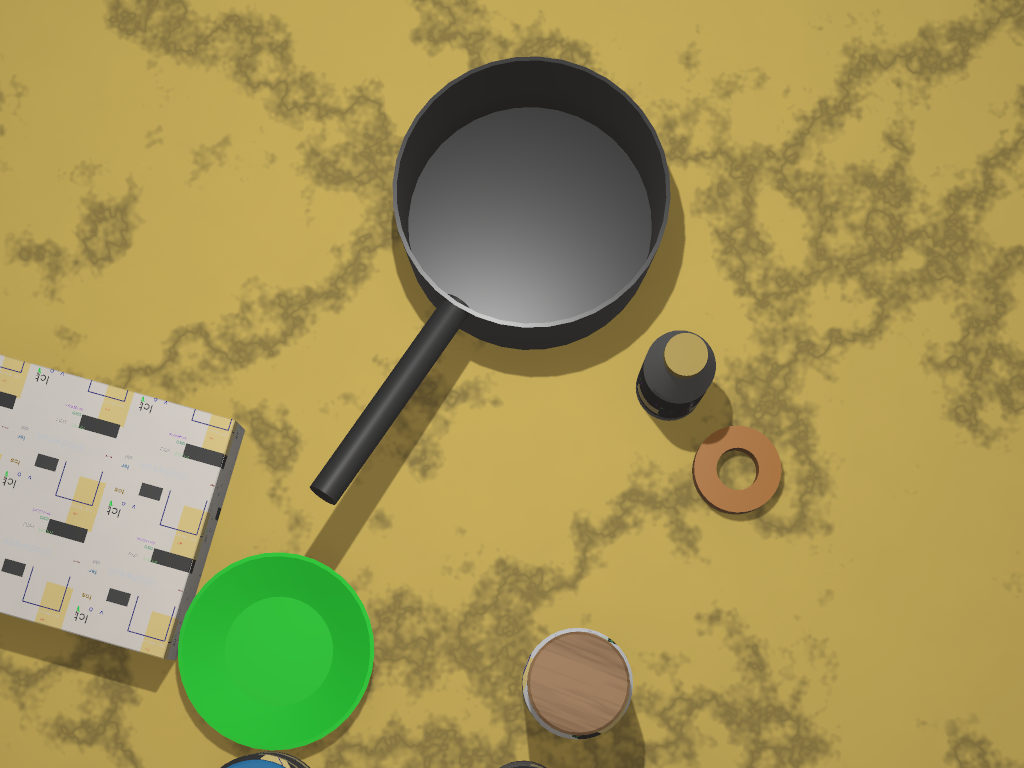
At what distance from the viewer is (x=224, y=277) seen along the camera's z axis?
1.598m

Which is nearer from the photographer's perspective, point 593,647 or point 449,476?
point 593,647

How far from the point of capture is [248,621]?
1.555 meters

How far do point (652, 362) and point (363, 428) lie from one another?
20.9cm

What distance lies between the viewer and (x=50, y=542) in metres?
1.508

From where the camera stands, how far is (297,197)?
1608mm

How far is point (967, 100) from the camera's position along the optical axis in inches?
63.76

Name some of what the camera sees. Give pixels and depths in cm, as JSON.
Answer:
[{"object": "pot", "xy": [516, 221], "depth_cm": 160.1}, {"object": "bottle", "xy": [675, 375], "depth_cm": 143.6}]

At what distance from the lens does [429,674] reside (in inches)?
61.16

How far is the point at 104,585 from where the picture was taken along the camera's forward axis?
4.933 ft

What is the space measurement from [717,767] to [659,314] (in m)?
0.345

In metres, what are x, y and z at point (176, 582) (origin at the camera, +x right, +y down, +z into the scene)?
(-0.243, 0.144, 1.504)

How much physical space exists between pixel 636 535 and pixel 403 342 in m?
0.231

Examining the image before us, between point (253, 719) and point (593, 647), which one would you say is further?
point (253, 719)

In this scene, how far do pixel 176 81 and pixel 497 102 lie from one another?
0.832ft

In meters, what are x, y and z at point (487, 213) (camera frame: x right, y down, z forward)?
(-0.019, -0.132, 1.602)

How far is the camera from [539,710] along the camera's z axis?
1422mm
